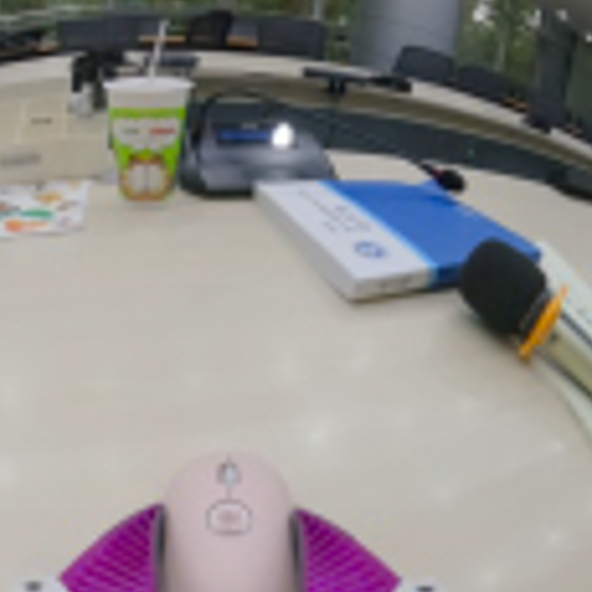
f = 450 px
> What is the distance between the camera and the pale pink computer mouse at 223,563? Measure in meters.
0.123 m
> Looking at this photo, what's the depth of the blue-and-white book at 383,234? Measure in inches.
17.2 in
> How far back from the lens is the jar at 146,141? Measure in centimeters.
41.1 cm
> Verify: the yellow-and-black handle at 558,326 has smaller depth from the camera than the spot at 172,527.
no
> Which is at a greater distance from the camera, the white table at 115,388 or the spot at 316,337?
the spot at 316,337
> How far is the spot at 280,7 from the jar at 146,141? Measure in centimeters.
542.2 cm
